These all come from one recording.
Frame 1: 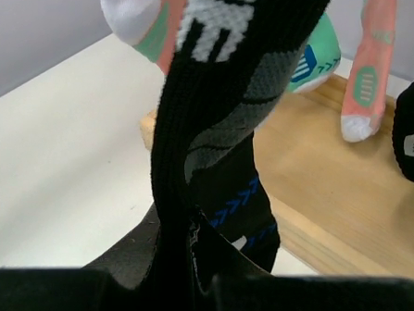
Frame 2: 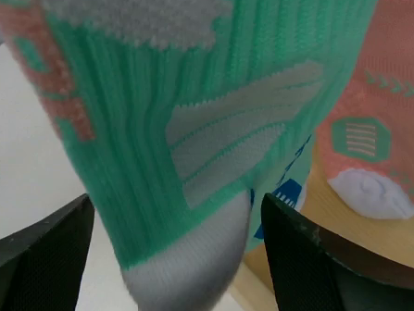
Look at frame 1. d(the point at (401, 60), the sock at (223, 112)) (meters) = 0.600
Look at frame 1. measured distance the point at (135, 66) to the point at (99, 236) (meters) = 0.335
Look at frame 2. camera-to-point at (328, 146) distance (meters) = 0.290
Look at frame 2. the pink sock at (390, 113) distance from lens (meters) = 0.234
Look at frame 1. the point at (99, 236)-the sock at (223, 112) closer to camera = sock at (223, 112)
